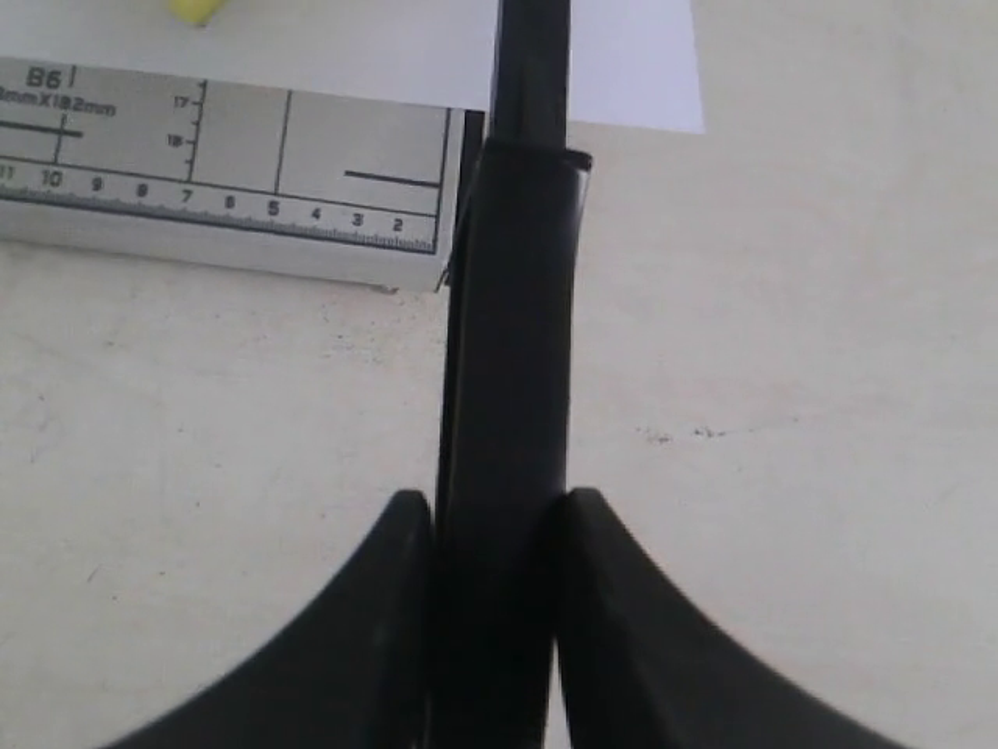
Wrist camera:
How should the TCP move, along its own three axes, to reach the paper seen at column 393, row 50? (in centimetres) left 2.5 cm, up 7.3 cm and forward 11.1 cm
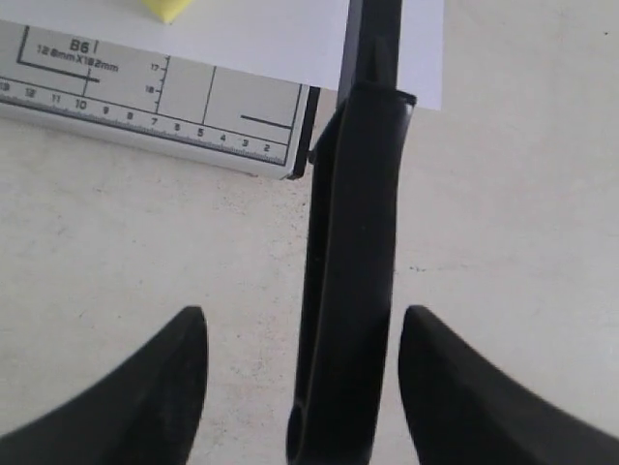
How should the TCP move, along its own three axes, to reach the paper seen at column 282, row 39? (in centimetres) left 1.0 cm, up 6.9 cm and forward 13.6 cm
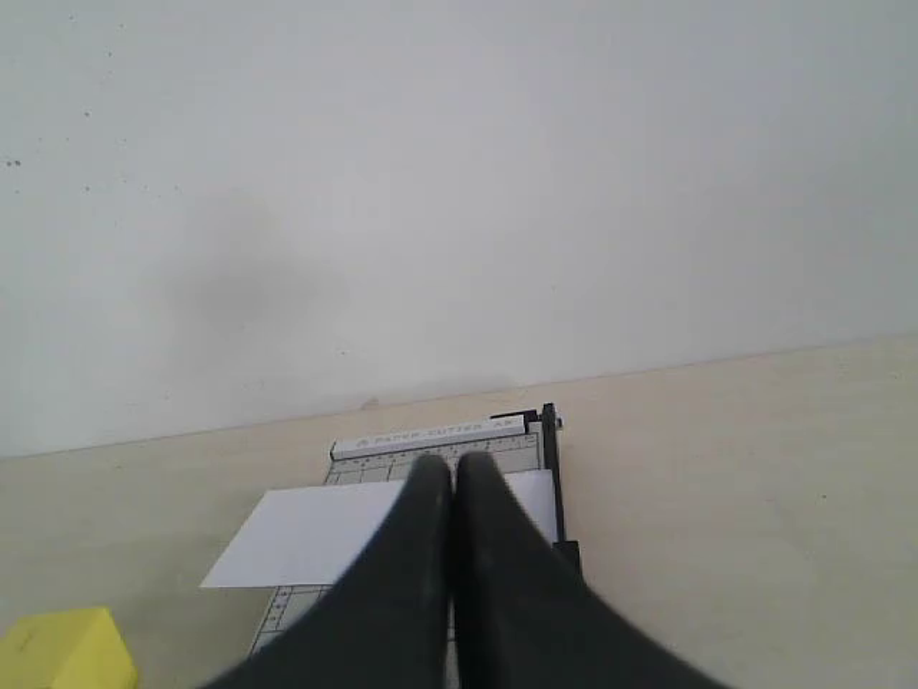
How should the TCP move, along its own three axes, to reach the paper seen at column 301, row 537? (in centimetres) left 10.5 cm, down 24.9 cm and forward 31.3 cm
